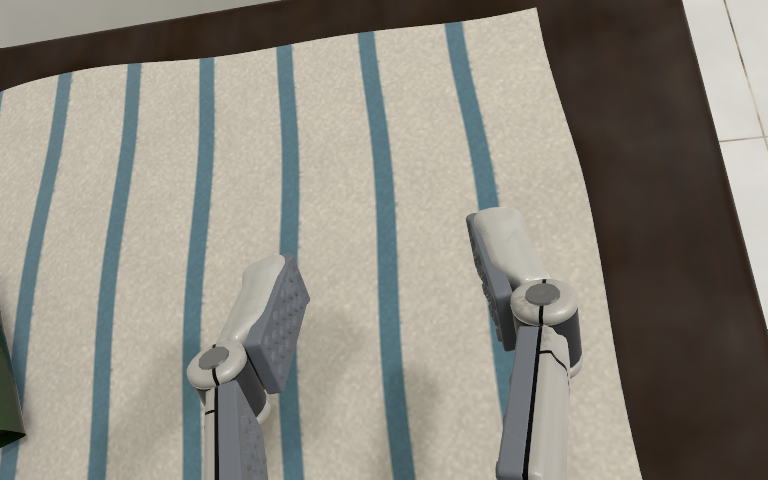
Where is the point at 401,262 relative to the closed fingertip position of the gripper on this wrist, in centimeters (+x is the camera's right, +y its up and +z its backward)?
(0.7, 0.3, -7.8)

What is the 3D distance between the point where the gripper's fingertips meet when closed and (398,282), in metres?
0.076

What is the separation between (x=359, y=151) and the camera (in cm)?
22.7

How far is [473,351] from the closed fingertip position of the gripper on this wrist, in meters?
0.075

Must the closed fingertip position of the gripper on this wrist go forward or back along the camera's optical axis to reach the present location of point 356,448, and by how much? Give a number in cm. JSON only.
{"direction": "forward", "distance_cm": 5.9}

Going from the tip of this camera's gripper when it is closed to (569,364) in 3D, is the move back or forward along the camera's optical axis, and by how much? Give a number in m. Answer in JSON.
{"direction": "back", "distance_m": 0.034}

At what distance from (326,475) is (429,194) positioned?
0.111 m

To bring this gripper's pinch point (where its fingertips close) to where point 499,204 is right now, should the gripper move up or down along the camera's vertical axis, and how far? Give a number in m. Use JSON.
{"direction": "up", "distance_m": 0.025}

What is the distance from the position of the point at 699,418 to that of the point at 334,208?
0.148 m

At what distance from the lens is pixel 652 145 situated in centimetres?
20.4

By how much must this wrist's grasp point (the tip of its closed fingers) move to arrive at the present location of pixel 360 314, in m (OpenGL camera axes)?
(-0.009, -0.017, -0.075)

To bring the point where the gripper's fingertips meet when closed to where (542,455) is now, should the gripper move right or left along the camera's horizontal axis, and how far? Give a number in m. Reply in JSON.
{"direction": "right", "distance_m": 0.021}

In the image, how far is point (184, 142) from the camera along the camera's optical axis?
0.247m

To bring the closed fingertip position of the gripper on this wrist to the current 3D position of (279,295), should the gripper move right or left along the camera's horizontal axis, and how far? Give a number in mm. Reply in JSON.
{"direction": "left", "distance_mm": 24}

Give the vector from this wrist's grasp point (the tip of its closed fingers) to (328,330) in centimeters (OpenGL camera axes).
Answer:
(-2.1, -2.3, -7.5)

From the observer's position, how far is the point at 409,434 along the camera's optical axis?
186 millimetres

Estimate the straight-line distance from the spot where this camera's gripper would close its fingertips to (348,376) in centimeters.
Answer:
7.9

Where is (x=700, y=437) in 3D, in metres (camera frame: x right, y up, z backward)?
(0.100, -0.062, -0.170)

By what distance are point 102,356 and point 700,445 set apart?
0.724 feet

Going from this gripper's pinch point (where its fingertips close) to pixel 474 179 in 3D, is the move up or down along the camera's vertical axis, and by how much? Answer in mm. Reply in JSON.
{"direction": "up", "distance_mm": 36}
